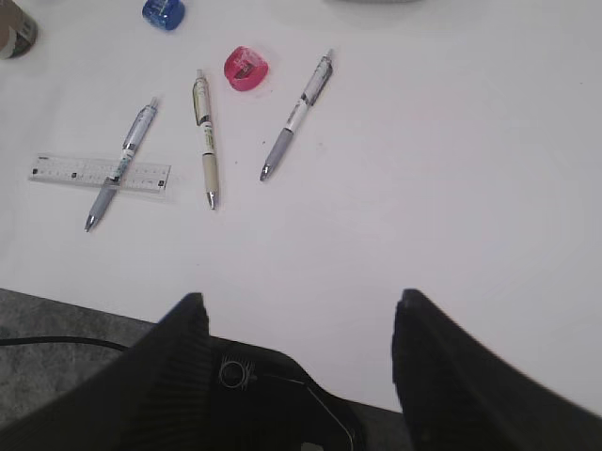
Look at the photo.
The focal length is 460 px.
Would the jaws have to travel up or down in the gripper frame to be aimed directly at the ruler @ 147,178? down
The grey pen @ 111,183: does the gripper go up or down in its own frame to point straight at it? down
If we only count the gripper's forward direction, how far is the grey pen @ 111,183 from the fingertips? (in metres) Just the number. 0.32
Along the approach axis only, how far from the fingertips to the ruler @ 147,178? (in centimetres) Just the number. 32
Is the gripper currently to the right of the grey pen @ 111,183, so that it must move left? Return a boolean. True
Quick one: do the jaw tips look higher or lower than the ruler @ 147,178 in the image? Lower
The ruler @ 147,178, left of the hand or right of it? left
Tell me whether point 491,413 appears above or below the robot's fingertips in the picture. Below
